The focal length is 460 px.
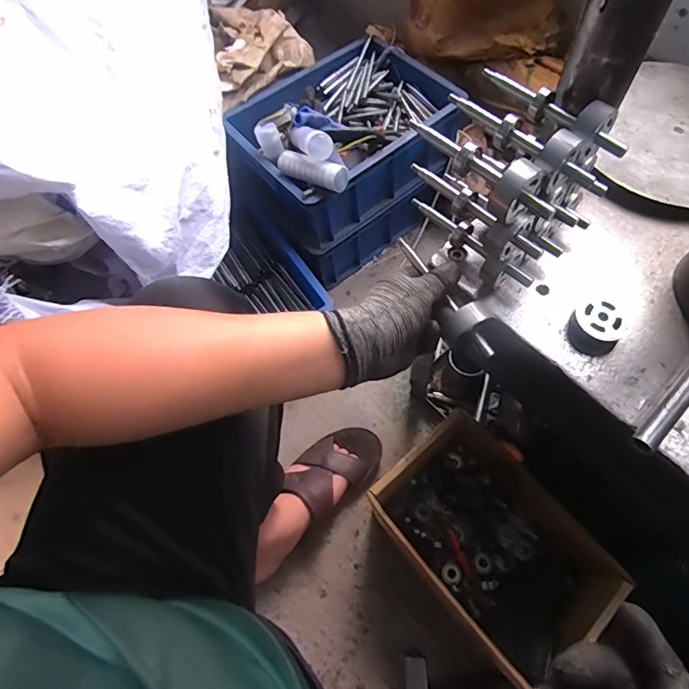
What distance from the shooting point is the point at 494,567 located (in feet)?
2.45

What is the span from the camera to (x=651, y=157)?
1.736ft

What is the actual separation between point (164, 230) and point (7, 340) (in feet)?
1.21

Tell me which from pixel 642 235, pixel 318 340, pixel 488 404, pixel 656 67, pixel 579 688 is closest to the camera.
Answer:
pixel 579 688

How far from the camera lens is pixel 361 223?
928mm

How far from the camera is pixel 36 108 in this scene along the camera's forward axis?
585mm

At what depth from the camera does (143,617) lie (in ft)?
1.23

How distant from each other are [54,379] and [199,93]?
0.60m

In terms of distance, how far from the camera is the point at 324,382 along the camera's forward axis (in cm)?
39.5

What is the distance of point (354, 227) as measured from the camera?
0.93 metres

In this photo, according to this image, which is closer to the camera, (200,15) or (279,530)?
(279,530)

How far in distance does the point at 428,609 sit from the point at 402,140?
80.3 centimetres

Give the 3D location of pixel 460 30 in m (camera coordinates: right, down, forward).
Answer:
(0.252, -0.681, 0.939)

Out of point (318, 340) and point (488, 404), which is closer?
point (318, 340)

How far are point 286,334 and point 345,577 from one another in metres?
0.59

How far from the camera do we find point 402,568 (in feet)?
2.62

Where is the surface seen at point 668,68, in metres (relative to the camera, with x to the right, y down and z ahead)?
(0.460, -0.391, 0.592)

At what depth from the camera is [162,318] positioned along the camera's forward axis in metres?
0.37

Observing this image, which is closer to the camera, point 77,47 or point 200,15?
point 77,47

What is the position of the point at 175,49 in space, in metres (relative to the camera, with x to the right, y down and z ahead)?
(-0.271, -0.480, 0.747)

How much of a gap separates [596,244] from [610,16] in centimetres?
23.9

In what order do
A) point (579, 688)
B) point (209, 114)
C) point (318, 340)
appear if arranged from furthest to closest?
point (209, 114) > point (318, 340) > point (579, 688)

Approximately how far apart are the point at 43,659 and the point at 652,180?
0.68 m
